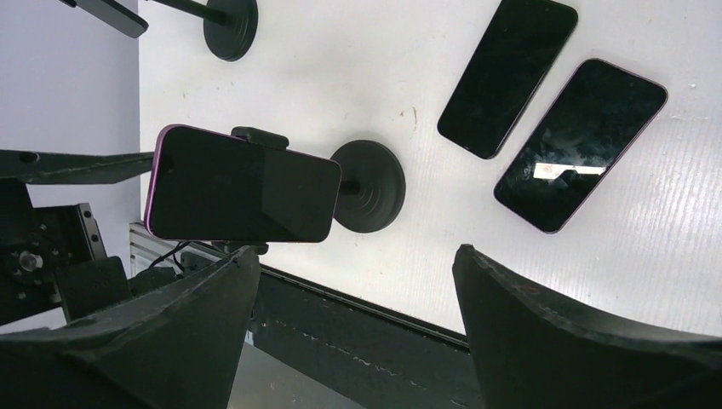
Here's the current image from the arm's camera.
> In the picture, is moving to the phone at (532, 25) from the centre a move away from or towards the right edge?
Towards
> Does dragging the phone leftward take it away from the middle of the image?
No
